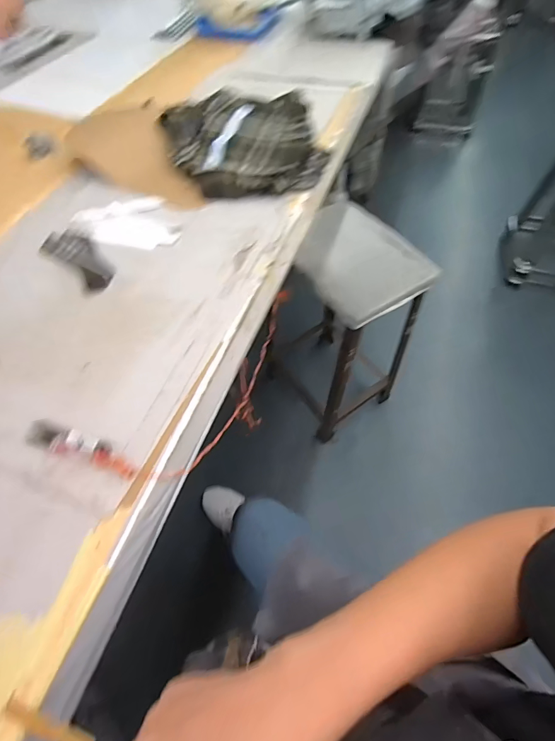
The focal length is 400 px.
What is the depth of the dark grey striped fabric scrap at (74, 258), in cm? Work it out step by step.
Edge pixels: (51, 233), (110, 283)
Physical span ~ 12.1 cm
Apparent span = sqrt((110 - 51)**2 + (283 - 233)**2) = 77 px
Depth = focal length * physical span / apparent span = 400 * 12.1 / 77 = 62.9 cm
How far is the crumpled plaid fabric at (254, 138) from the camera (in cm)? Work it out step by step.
Edge pixels: (173, 164), (328, 151)
Physical span ~ 30.1 cm
Apparent span = sqrt((328 - 173)**2 + (164 - 151)**2) = 156 px
Depth = focal length * physical span / apparent span = 400 * 30.1 / 156 = 77.2 cm
